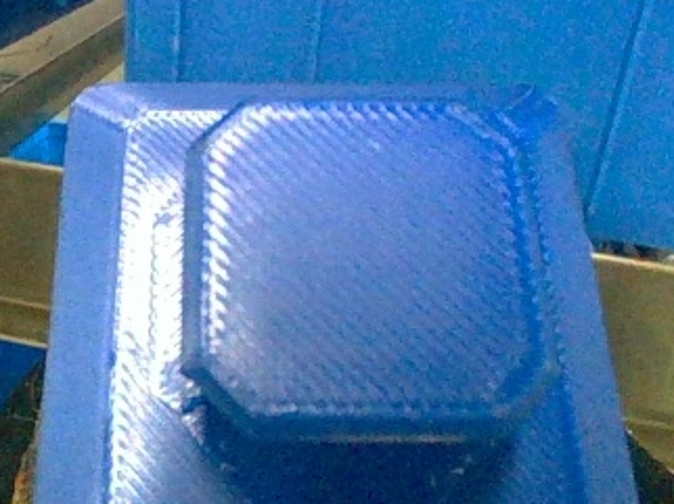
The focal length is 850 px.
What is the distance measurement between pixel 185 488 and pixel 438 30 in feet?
1.121

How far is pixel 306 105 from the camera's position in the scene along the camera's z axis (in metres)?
0.067

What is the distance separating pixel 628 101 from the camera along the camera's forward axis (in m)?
0.385

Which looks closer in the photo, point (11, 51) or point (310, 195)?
point (310, 195)

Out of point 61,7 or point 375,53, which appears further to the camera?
point 61,7

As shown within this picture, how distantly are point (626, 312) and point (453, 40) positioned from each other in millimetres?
137

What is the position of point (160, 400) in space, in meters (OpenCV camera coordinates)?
(-0.013, 0.011, 0.063)

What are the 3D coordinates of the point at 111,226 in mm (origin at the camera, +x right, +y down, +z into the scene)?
(-18, -2, 65)

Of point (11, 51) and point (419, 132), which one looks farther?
point (11, 51)

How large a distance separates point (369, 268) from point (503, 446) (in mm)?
17

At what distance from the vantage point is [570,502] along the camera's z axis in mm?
66

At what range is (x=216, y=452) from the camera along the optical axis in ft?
0.204

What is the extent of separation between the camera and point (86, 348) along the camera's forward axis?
0.064 meters

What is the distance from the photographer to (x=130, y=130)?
66mm

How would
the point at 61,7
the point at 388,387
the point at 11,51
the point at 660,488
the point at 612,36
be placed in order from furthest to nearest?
the point at 61,7 → the point at 11,51 → the point at 612,36 → the point at 660,488 → the point at 388,387

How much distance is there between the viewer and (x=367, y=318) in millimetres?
62

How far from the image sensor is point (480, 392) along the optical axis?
0.202ft

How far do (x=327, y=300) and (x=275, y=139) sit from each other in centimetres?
1.3

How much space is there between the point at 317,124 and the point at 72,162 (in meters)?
0.021

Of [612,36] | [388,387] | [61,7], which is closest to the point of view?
[388,387]

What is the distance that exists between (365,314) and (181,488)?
0.018m

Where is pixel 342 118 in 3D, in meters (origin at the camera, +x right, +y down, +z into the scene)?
(0.000, -0.011, 0.067)

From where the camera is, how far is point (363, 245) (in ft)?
0.210
